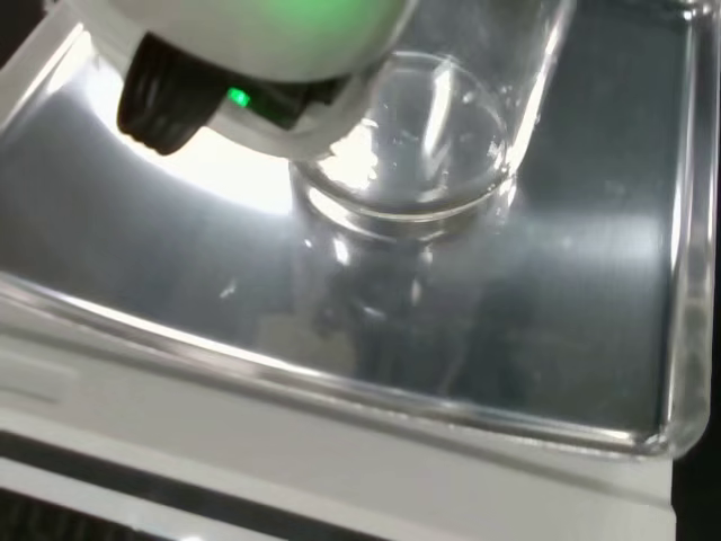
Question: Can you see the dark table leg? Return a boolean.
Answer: False

